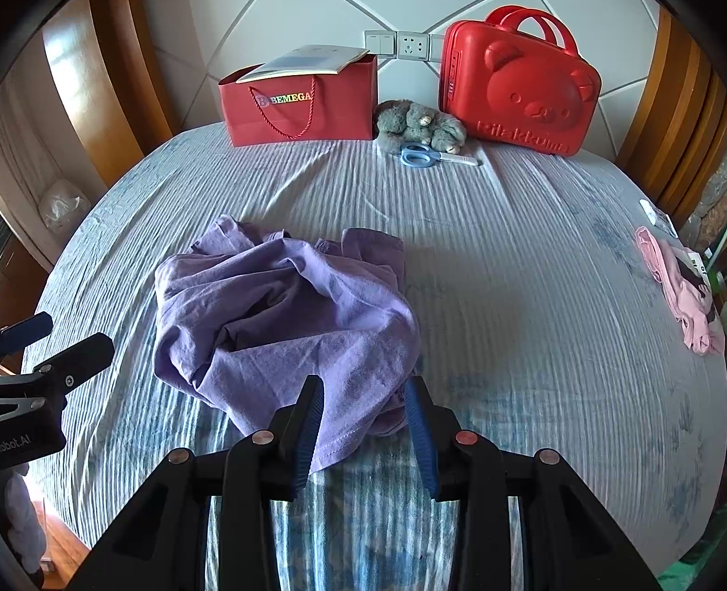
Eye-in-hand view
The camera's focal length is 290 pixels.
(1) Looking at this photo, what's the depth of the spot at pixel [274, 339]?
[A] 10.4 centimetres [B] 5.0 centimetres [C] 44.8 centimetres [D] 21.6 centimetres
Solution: D
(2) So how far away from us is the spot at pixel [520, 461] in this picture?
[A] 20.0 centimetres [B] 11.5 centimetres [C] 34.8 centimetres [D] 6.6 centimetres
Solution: D
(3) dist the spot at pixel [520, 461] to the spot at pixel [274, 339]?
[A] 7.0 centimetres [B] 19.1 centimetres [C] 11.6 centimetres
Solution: B
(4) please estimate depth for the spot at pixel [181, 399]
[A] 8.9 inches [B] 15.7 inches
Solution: A
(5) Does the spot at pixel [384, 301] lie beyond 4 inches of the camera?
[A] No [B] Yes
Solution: B
